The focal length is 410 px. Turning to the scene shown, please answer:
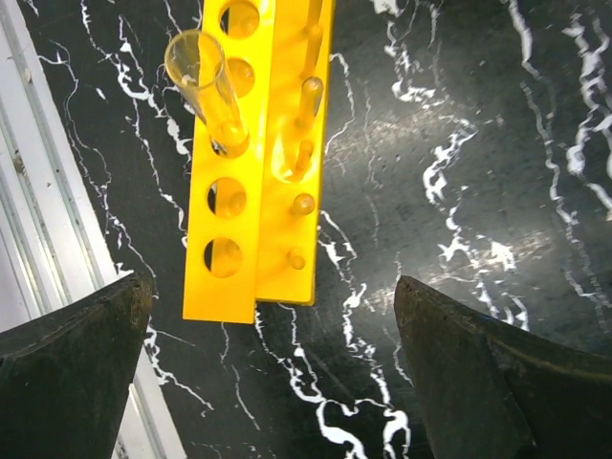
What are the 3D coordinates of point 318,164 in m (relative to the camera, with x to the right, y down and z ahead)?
(0.009, -0.046, 0.297)

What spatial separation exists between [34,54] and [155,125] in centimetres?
10.9

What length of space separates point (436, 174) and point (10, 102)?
33.8 cm

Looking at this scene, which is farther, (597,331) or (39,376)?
(597,331)

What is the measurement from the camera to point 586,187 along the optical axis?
320 millimetres

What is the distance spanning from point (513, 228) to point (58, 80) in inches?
14.18

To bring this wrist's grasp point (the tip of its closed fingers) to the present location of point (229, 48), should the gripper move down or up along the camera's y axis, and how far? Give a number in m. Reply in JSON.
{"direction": "up", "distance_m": 0.115}

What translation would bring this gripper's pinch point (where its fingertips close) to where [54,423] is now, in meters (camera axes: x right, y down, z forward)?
(-0.040, 0.021, -0.067)

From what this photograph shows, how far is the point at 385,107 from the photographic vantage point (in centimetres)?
31.2

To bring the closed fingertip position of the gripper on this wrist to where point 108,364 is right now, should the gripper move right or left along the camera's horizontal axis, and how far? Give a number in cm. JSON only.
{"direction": "left", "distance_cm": 4.1}

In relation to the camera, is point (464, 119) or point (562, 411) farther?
point (464, 119)

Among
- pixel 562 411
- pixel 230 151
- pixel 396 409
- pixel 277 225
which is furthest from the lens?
pixel 396 409

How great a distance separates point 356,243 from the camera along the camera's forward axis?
1.026 feet

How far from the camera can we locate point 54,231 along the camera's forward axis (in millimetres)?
308

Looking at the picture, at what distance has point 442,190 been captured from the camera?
12.40 inches

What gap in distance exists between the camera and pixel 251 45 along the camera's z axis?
0.711 feet

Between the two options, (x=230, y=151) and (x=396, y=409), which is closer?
(x=230, y=151)

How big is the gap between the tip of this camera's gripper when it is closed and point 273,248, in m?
0.148

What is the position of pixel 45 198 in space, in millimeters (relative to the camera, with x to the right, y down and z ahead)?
(-205, -24, 310)

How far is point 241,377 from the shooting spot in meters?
0.311

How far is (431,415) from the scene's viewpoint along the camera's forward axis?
0.117 metres

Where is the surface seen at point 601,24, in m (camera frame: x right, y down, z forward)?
(0.217, -0.151, 0.318)

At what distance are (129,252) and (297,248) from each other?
0.421 ft

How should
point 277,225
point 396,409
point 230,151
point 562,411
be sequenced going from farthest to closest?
point 396,409, point 277,225, point 230,151, point 562,411

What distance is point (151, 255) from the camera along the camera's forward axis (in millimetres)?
306

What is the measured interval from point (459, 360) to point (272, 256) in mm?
206
